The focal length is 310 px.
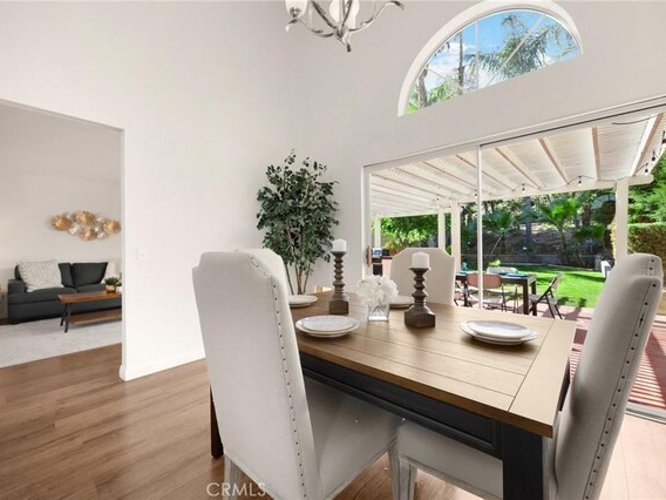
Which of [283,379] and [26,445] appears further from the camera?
[26,445]

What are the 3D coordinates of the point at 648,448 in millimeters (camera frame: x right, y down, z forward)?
(1728, 1088, 1673)

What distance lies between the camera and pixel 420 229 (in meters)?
3.26

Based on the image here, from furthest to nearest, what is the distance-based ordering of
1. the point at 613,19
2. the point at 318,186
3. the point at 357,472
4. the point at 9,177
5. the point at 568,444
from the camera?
the point at 9,177, the point at 318,186, the point at 613,19, the point at 357,472, the point at 568,444

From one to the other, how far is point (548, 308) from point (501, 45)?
2.46 meters

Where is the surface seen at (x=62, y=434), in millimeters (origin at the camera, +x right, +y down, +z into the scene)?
(-1610, 1100, 1821)

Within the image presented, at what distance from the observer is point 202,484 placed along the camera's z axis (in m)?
1.45

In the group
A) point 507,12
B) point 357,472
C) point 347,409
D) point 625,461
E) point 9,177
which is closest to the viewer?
point 357,472

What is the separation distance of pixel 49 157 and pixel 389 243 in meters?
6.01

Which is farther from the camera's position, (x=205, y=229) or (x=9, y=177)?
(x=9, y=177)

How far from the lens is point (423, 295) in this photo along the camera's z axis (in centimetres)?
132

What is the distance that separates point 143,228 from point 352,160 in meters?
2.23

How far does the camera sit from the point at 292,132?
4028 millimetres

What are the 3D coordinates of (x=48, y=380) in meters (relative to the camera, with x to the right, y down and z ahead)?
(-2.35, 1.08, 2.53)

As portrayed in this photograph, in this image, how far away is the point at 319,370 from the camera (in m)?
1.14

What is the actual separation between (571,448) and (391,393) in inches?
17.9

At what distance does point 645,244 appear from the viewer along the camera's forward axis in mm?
2104

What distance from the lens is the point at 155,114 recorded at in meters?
2.81

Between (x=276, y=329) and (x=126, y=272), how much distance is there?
2.41m

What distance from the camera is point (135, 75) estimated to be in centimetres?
270

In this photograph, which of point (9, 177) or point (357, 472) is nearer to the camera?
point (357, 472)

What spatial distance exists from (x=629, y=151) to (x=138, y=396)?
13.4 feet

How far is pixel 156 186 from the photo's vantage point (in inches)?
110
